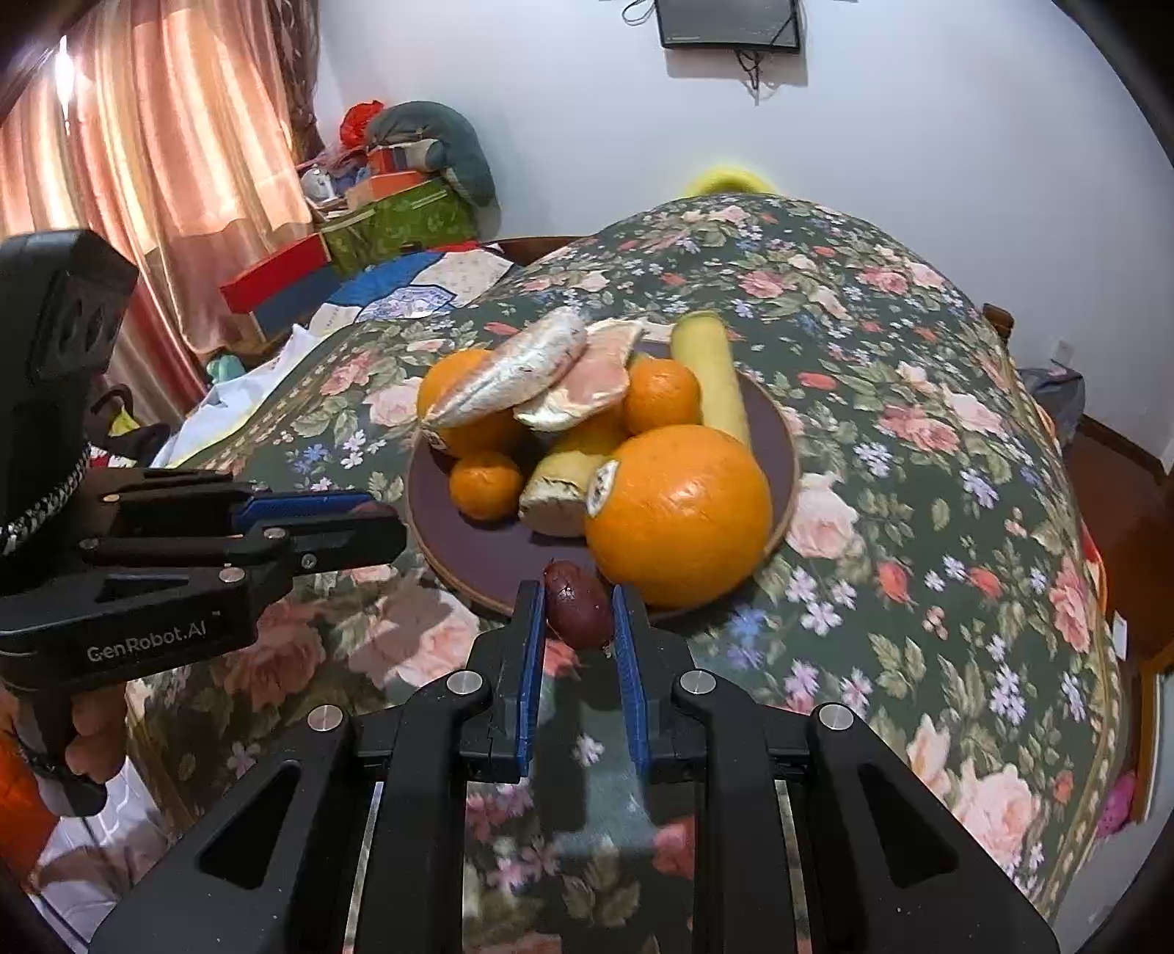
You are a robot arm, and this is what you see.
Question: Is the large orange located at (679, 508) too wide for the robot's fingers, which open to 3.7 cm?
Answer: yep

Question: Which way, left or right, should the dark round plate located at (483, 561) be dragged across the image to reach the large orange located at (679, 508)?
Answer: right

